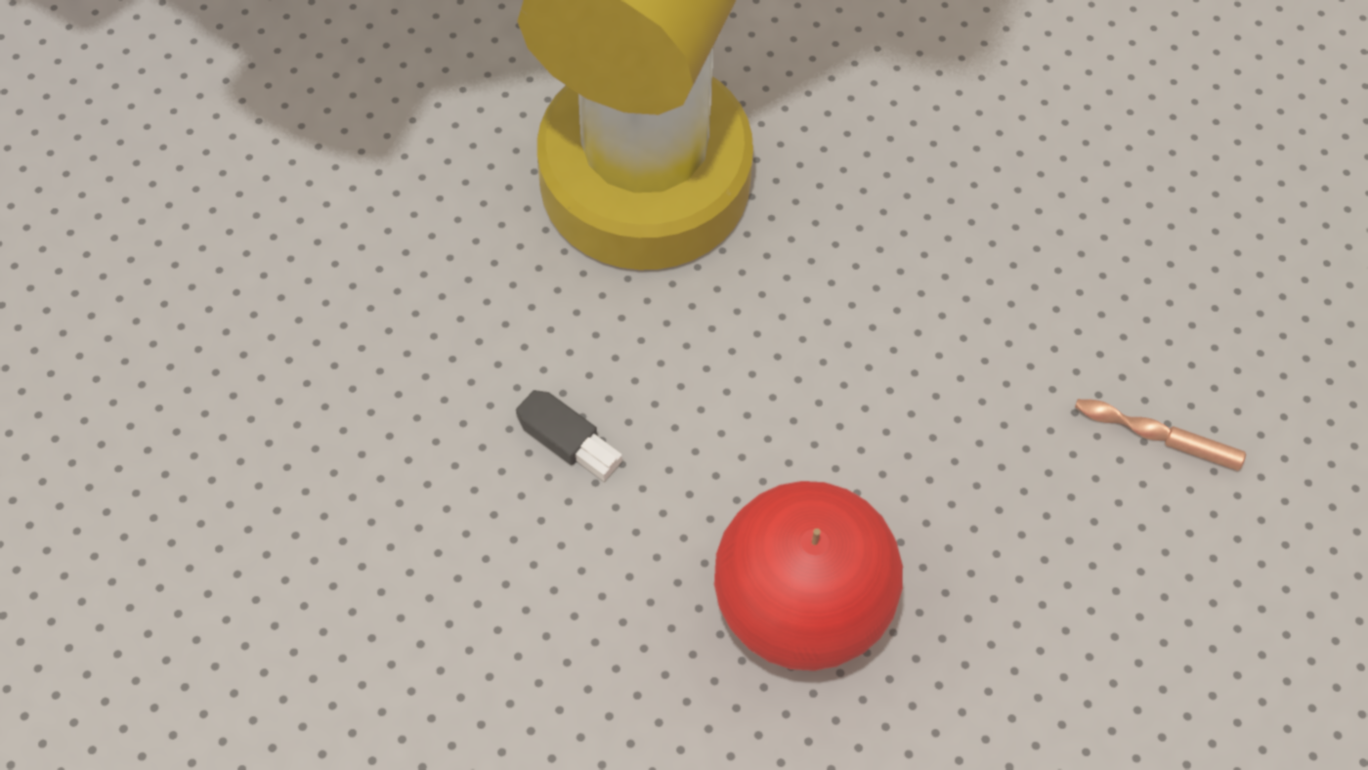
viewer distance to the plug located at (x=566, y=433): 819 mm
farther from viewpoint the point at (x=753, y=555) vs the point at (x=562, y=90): The point at (x=562, y=90)
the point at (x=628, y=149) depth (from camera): 816 mm
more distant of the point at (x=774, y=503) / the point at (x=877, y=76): The point at (x=877, y=76)
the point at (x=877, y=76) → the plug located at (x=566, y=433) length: 232 mm
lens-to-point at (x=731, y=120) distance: 862 mm
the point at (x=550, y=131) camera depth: 857 mm
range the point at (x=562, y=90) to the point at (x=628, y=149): 70 mm
